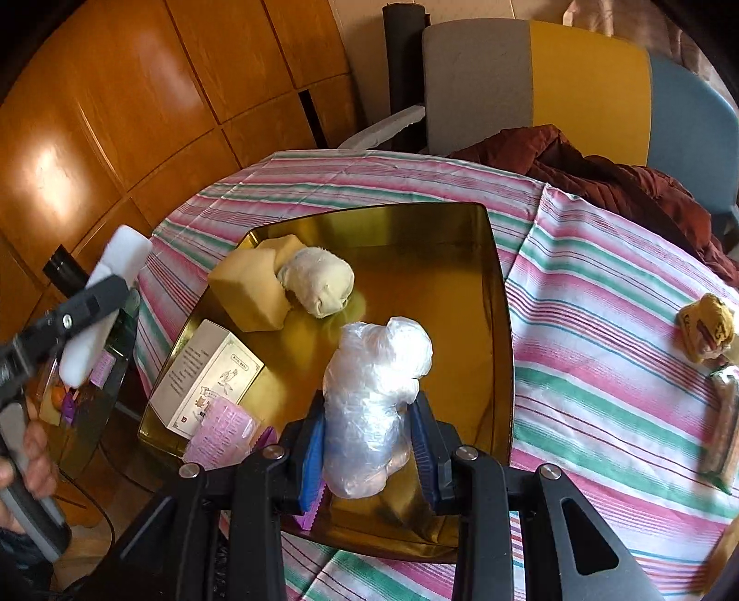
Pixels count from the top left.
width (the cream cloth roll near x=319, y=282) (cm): 5.5
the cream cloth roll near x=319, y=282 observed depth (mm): 242
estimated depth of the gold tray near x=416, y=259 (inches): 11.2
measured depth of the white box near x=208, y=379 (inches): 7.7
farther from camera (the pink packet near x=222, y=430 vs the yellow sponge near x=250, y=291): yellow sponge
